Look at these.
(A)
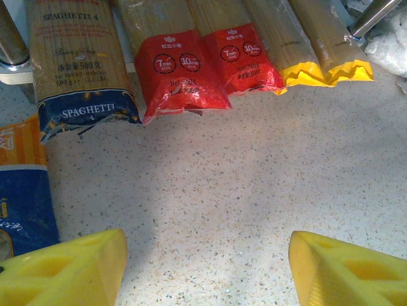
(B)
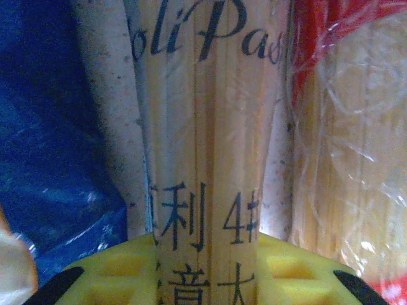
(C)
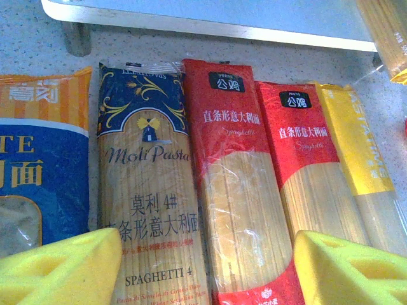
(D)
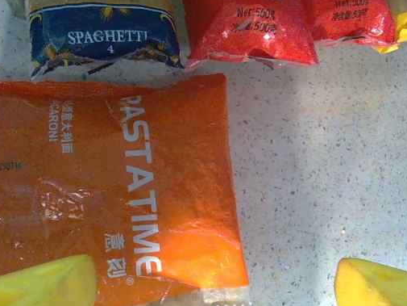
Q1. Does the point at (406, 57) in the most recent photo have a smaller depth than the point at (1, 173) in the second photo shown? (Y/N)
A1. N.

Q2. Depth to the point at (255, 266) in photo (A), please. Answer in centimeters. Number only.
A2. 27.8

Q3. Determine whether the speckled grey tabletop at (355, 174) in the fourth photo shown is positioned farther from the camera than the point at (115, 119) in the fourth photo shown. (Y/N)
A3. Y.

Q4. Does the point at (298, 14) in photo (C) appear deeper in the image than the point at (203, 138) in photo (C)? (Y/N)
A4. Y.

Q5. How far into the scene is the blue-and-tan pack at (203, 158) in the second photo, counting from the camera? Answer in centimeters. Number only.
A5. 5.3

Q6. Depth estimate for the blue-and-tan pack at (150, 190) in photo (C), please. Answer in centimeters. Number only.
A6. 18.8

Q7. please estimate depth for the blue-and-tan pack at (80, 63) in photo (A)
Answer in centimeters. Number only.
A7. 20.9

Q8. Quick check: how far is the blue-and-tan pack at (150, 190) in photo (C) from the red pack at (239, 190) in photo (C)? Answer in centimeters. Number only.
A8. 7.5

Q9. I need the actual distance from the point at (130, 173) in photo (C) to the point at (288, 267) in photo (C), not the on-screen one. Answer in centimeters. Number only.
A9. 15.2

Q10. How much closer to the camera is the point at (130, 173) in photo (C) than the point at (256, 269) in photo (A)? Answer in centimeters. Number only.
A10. 8.9

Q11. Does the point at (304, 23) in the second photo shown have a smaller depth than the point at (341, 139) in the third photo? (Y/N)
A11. Y.

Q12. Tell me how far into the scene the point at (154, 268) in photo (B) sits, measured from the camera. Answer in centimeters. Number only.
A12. 6.3

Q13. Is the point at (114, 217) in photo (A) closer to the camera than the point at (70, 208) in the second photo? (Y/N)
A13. N.

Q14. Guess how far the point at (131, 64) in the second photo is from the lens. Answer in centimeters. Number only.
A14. 11.1

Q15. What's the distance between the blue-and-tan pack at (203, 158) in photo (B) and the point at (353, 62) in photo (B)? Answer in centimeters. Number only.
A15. 8.1

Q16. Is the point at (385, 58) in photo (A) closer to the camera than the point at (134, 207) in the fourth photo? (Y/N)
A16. N.

